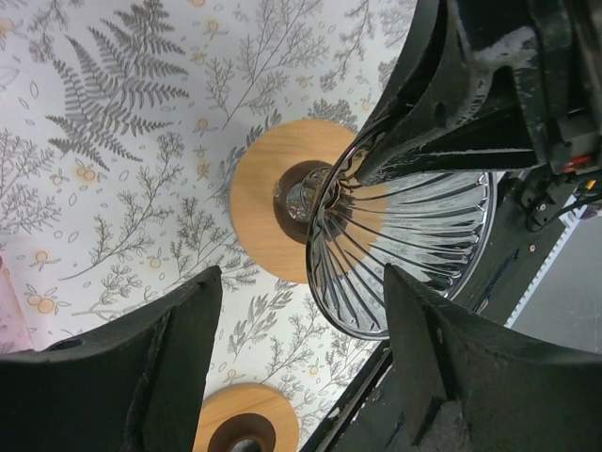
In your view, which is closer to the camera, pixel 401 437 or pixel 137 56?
pixel 137 56

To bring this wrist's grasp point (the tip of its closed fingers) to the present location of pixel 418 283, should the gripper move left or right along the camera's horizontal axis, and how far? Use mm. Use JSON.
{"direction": "right", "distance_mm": 39}

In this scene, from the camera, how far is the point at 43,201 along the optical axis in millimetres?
303

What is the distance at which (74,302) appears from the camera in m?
0.318

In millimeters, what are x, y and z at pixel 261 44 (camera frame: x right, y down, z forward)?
(-43, -173, 349)

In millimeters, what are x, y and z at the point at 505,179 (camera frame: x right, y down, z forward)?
(254, -61, 467)

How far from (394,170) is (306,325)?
258mm

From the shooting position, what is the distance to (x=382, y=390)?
1.418 feet

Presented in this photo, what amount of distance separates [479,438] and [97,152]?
339mm

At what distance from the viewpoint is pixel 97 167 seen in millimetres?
314

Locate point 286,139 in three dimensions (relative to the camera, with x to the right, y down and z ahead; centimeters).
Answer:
(-1.4, -6.0, 25.6)

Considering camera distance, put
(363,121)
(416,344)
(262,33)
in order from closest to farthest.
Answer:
(416,344)
(262,33)
(363,121)

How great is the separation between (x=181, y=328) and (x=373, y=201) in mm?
142

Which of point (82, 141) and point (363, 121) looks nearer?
point (82, 141)

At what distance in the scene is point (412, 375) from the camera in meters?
0.108

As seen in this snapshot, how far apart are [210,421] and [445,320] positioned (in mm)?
340

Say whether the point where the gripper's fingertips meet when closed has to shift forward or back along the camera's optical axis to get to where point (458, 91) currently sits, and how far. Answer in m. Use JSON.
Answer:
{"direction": "back", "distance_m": 0.053}

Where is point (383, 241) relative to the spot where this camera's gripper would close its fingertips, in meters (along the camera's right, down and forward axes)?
(0.046, -0.011, 0.061)

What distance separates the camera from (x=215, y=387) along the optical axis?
1.206ft

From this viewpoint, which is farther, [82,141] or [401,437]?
[401,437]

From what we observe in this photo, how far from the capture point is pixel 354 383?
422mm

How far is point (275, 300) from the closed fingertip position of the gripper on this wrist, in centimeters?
23.9

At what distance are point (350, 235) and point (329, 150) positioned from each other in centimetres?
8.2

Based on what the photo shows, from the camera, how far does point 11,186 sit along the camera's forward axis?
295 millimetres

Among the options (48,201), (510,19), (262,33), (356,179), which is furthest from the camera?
(262,33)

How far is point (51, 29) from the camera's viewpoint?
293 millimetres

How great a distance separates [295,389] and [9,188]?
0.324 meters
